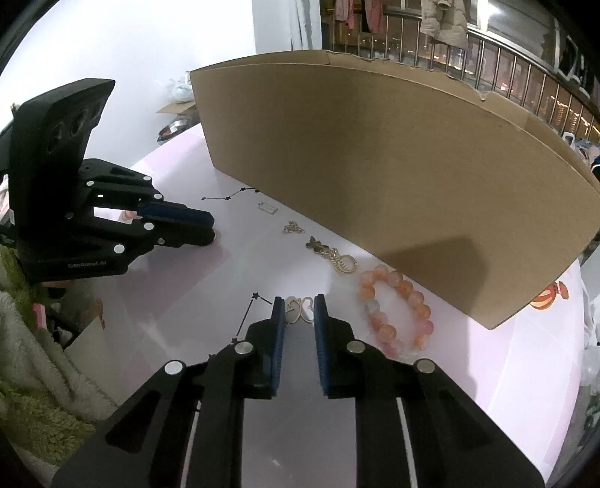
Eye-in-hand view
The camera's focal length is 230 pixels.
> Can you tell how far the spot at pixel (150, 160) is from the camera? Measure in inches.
11.1 inches
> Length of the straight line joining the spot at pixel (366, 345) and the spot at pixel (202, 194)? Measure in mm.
196 millimetres
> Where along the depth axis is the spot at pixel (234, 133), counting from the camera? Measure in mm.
165 millimetres
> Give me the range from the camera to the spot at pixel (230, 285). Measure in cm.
14.4 centimetres
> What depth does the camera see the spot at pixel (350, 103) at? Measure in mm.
86 millimetres
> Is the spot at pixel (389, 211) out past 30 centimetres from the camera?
no
